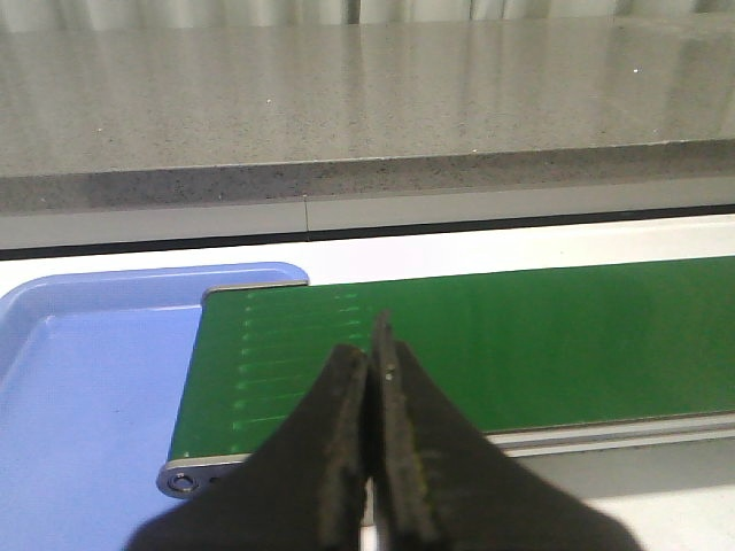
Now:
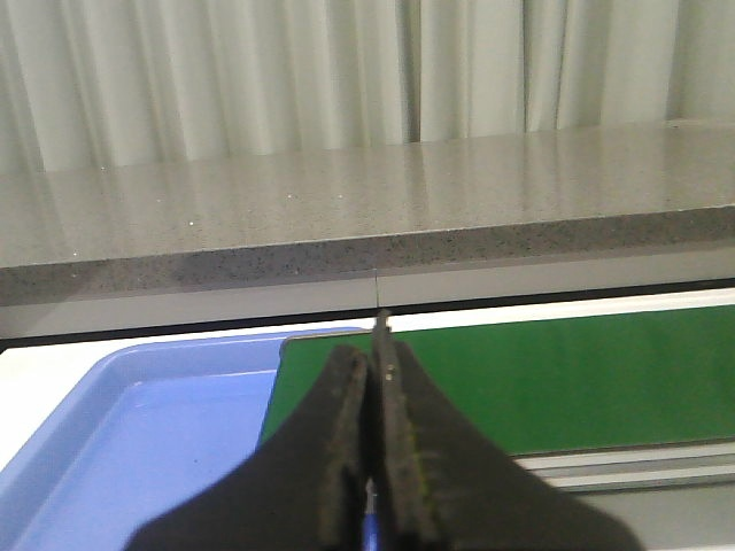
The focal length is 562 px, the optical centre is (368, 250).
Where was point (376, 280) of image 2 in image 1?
[304, 205]
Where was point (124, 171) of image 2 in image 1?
[19, 42]
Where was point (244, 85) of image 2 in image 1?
out of view
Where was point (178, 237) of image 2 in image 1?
[85, 148]
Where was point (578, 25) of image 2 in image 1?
out of view
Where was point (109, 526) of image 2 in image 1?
[28, 486]
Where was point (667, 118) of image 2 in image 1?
[615, 13]
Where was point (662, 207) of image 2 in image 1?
[596, 141]
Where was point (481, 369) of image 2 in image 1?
[405, 332]
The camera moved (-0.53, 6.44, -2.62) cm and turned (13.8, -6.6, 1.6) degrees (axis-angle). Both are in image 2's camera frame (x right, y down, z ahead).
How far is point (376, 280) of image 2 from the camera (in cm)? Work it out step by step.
In image 1: (304, 205)
Lens distortion: small
Without the rotation = (304, 205) rotated by (-13.8, 6.6, -1.6) degrees = (370, 342)
Parallax in y = 342 − 280 = 62 px
Pixels from centre = 342 − 250 = 92 px
Depth = (focal length × move down − pixels from centre × move ahead) / parallax = (562 × 6.44 − 92 × (-2.62)) / 62 = (3619.28 − (-241.04)) / 62 = 3860.32 / 62 = 62.3 cm
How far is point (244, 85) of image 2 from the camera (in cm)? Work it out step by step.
In image 1: out of view, so can't triangulate
Estimated depth ≈ 112.5 cm
